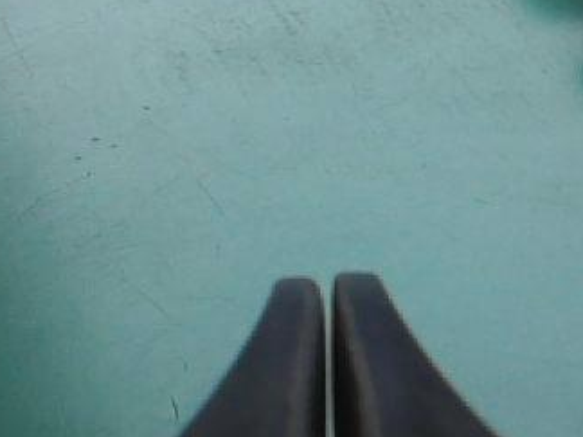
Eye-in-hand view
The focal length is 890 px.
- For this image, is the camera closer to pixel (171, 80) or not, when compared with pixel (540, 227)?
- No
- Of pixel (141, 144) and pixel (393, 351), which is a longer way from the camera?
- The more distant is pixel (141, 144).
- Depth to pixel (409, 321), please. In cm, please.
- 33.6 centimeters or so.
